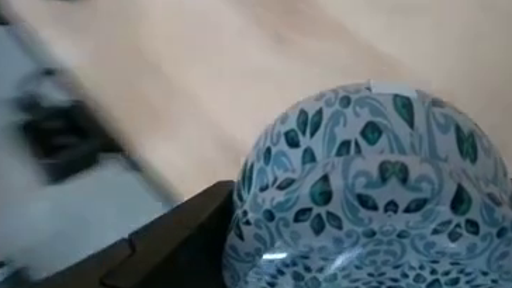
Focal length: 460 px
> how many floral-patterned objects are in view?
There is one.
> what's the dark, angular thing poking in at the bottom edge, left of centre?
Looks like a gripper finger
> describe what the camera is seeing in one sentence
A glossy, rounded white object with a teal and blue floral pattern sits next to a dark gripper finger, with a blurry light wood-coloured surface behind it.
